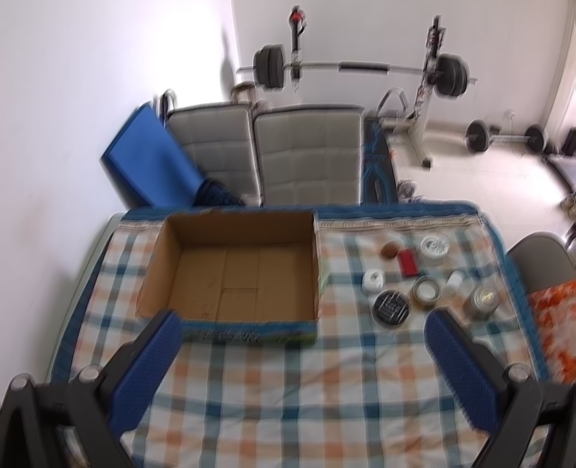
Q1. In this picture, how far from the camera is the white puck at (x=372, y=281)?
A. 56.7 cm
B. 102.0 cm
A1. A. 56.7 cm

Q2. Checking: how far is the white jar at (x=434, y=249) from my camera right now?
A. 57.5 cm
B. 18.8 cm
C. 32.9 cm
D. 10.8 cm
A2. A. 57.5 cm

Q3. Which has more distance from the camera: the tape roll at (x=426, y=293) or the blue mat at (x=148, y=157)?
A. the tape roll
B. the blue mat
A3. B. the blue mat

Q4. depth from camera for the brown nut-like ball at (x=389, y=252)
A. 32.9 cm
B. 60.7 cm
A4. B. 60.7 cm

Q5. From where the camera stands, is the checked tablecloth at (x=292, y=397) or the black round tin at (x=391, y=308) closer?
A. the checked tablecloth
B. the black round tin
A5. A. the checked tablecloth

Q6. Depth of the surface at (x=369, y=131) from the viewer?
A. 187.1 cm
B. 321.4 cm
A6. A. 187.1 cm

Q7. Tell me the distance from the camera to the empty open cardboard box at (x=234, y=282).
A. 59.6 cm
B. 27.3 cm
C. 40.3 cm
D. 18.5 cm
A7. A. 59.6 cm

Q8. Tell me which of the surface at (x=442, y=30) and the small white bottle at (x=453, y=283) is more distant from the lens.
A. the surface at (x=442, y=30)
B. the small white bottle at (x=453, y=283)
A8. A. the surface at (x=442, y=30)

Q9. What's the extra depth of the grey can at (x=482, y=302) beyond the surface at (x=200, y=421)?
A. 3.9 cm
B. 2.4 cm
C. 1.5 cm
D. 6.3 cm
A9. D. 6.3 cm

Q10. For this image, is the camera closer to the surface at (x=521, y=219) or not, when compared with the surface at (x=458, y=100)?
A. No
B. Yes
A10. B. Yes

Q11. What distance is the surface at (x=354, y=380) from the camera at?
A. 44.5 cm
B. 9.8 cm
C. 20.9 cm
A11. A. 44.5 cm

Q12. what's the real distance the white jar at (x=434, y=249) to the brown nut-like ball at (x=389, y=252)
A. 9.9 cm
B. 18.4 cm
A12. A. 9.9 cm

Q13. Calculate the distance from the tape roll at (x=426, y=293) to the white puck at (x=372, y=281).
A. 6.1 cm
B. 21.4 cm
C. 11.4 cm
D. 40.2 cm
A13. C. 11.4 cm

